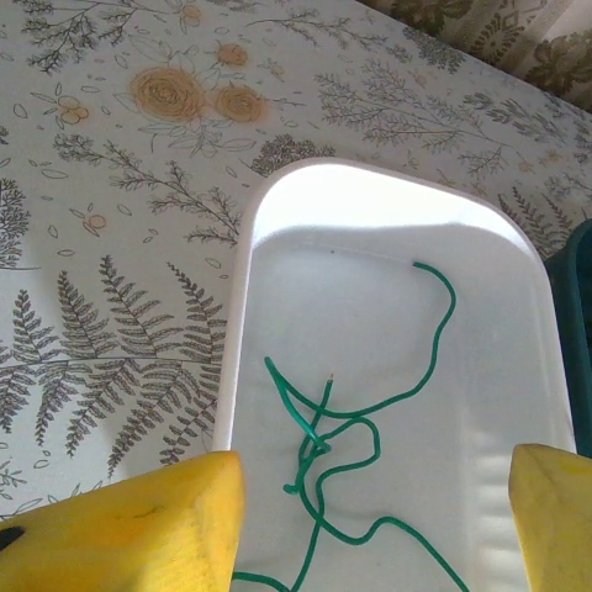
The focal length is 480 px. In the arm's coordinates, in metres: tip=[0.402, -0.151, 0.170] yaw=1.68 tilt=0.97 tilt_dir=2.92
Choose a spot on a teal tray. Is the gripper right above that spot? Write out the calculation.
Teal tray: at (564, 321)
Spot straight below the gripper: (236, 501)
Offset right in the picture ≈ 0.156 m
Offset up in the picture ≈ 0.090 m
Picture right, in the arm's axes = (cos(yaw), sin(yaw)) = (cos(1.68), sin(1.68)) = (-0.109, 0.994)
Picture up, in the arm's axes = (-sin(yaw), cos(yaw)) = (-0.994, -0.109)
Move = offset right * picture right + offset up * picture up = 0.156 * (-0.109, 0.994) + 0.090 * (-0.994, -0.109) = (-0.106, 0.145) m
Target = tip + move = (0.402, -0.151) + (-0.106, 0.145) = (0.296, -0.006) m
Distance to move = sqrt((-0.106)^2 + 0.145^2) = 0.180 m
Lined up (within 0.02 m)? 0.180 >= 0.02, so no
